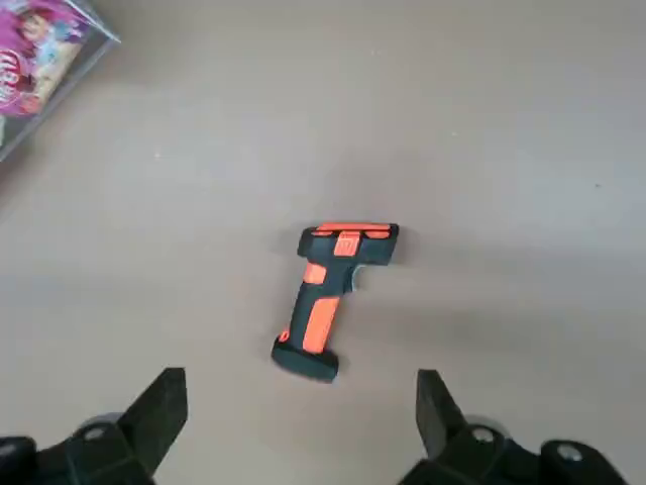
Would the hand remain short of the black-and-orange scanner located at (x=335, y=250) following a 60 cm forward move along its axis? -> no
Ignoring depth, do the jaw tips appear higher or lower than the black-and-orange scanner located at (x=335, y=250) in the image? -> lower
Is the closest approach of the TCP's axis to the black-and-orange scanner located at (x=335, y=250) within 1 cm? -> no
